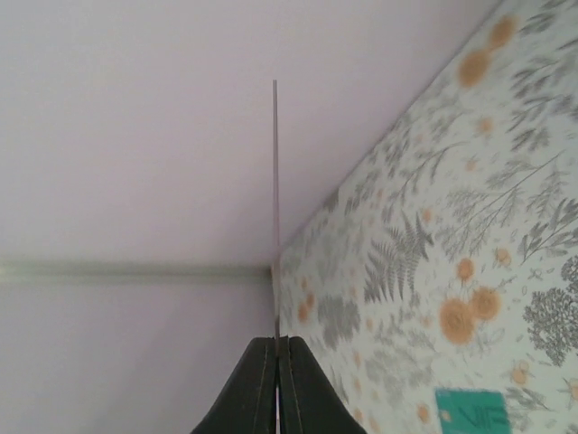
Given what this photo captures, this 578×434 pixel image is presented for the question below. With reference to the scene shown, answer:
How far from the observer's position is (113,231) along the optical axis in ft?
2.18

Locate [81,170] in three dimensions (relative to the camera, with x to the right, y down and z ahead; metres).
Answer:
(-0.278, -0.062, 0.508)

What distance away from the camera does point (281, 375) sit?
0.07m

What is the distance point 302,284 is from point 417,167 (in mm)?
351

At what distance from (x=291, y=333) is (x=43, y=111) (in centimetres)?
57.0

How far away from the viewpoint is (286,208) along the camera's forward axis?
69.2 cm

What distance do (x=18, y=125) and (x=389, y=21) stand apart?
0.41 m

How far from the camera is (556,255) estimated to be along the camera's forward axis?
0.32 metres

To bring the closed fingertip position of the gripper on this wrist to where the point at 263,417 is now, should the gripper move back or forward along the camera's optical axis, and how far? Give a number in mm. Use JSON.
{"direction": "back", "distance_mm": 27}

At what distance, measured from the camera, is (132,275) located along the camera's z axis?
2.613ft

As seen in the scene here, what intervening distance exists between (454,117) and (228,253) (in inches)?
21.13

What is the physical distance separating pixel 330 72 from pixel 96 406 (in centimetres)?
67.2

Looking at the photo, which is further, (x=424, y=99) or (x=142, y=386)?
(x=142, y=386)

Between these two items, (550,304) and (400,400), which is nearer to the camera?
(550,304)

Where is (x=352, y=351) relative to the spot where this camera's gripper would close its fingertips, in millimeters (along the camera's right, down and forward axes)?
(95, 163, 478)

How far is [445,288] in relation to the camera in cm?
42.4

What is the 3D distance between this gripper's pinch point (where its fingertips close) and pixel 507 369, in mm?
340

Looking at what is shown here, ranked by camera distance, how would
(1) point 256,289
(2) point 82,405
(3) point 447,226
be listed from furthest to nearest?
(1) point 256,289, (2) point 82,405, (3) point 447,226

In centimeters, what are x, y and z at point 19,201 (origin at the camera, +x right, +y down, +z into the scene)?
(-39.0, -2.3, 54.3)

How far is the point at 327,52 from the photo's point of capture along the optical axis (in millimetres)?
412

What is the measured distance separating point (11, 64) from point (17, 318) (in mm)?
523

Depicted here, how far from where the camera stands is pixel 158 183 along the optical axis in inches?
22.34

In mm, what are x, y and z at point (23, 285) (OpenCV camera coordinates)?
(-508, 130, 717)

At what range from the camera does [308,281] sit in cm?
72.2

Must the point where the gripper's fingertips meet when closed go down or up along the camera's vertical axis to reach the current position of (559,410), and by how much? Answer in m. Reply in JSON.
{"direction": "down", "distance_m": 0.118}

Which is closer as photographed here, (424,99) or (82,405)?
(424,99)

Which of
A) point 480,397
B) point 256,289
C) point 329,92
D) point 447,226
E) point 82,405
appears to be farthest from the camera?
point 256,289
